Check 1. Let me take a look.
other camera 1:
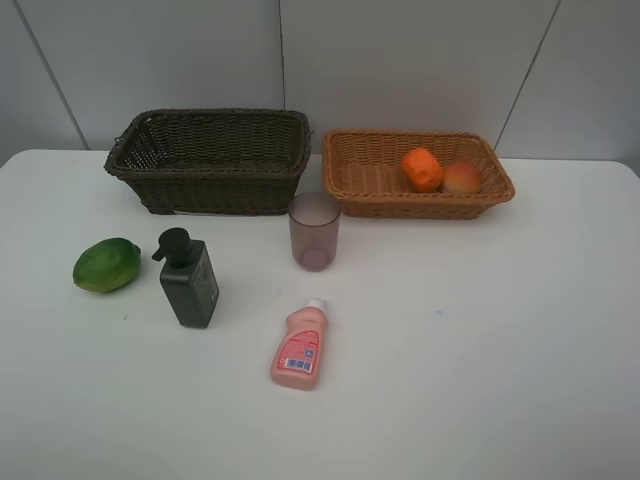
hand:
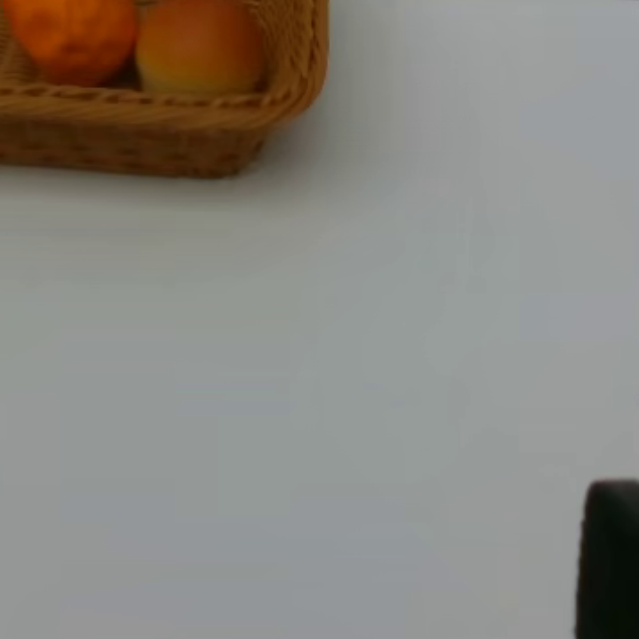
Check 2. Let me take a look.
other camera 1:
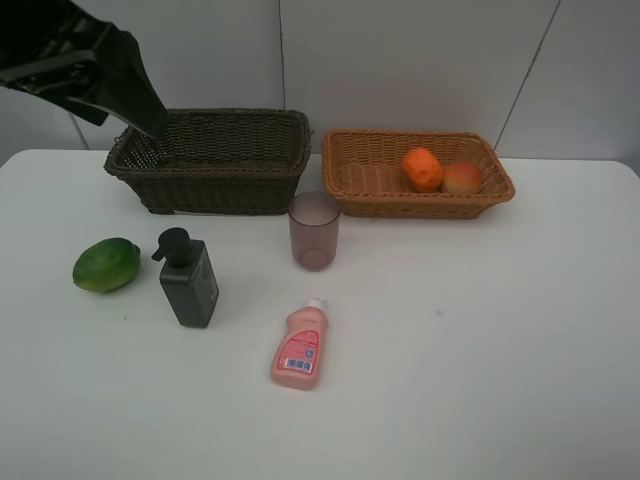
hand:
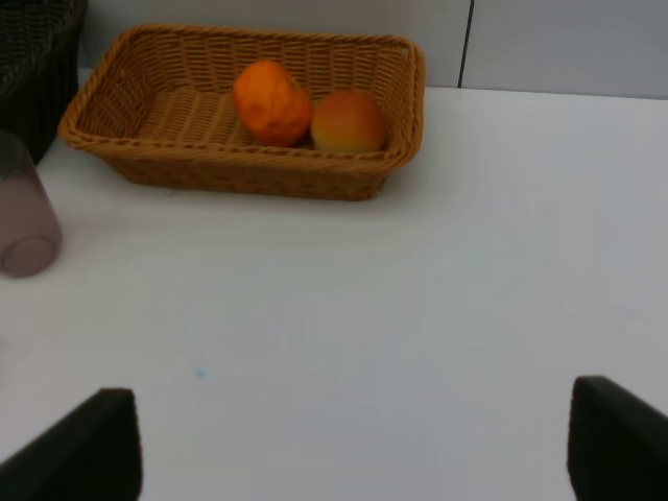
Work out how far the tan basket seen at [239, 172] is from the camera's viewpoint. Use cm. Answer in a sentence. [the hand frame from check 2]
The depth is 51.5 centimeters.
